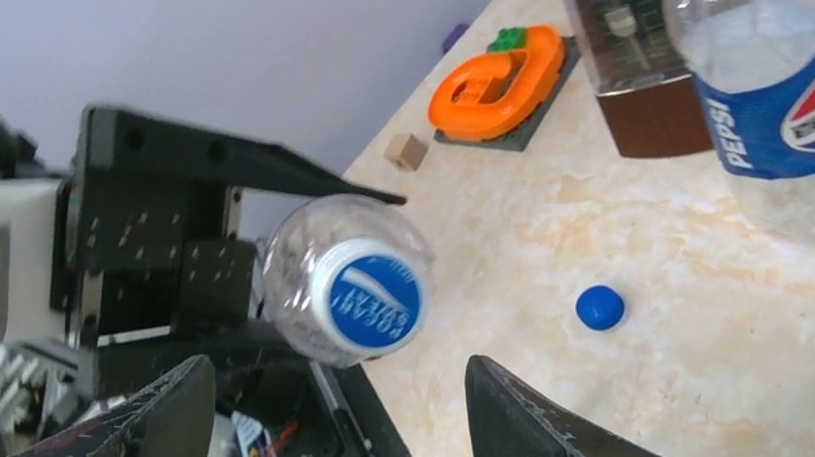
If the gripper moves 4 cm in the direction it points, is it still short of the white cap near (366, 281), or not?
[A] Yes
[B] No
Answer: B
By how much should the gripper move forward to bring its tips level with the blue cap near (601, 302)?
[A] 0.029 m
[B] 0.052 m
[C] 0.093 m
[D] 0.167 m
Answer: D
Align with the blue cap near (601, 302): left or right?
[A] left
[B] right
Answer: B
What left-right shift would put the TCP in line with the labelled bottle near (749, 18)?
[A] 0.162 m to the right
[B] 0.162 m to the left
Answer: A
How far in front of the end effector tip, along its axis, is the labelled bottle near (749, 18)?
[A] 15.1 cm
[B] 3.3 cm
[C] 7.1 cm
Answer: A
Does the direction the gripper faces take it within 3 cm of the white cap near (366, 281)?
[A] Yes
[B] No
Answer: A
